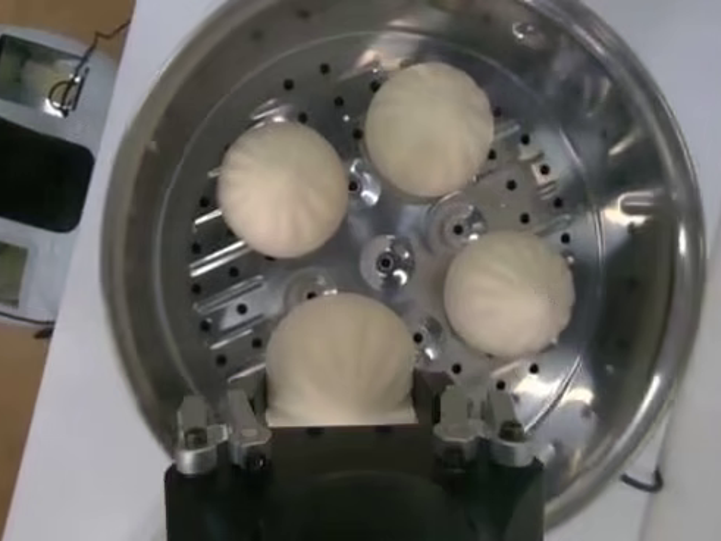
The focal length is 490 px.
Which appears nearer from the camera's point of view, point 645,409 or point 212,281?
point 645,409

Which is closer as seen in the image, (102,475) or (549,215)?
(549,215)

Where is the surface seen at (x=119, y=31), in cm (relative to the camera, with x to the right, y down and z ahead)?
(-58.3, -57.6, 113.2)

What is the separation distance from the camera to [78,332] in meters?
0.425

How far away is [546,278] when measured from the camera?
274mm

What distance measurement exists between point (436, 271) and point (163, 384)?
0.175 meters

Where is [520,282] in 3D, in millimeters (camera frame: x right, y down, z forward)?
(87, 7, 271)

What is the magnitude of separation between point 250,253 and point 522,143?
0.186 m

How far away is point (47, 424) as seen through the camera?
420mm

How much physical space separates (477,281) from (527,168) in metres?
0.090

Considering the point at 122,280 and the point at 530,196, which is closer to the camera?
the point at 122,280

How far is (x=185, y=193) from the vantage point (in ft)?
0.948

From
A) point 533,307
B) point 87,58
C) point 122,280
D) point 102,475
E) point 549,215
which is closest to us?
point 122,280

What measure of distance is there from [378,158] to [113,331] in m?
0.173

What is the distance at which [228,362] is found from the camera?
29.4 centimetres

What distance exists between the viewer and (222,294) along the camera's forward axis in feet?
0.962

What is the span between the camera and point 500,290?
27.2 centimetres

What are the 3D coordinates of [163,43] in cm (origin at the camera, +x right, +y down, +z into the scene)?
(-18.2, -20.9, 43.5)

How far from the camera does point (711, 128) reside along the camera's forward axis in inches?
19.62

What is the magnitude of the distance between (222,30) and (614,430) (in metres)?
0.281

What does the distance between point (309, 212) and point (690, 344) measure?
204 mm

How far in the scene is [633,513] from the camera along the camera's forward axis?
1.588 feet

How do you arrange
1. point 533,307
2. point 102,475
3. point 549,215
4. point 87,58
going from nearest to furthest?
point 533,307 < point 549,215 < point 102,475 < point 87,58
